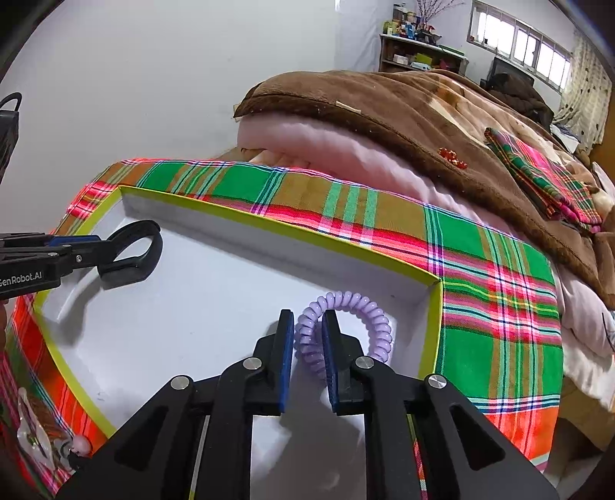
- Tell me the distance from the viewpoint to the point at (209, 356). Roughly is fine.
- I'd estimate 12 cm.
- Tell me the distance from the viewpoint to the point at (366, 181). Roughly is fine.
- I'd estimate 29 cm.
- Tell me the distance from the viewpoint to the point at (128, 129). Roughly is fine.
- I'd estimate 57 cm.
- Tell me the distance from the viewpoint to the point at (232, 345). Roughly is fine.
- I'd estimate 12 cm.
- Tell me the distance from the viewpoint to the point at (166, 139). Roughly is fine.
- I'd estimate 73 cm.
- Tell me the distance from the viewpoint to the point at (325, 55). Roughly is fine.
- I'd estimate 105 cm.
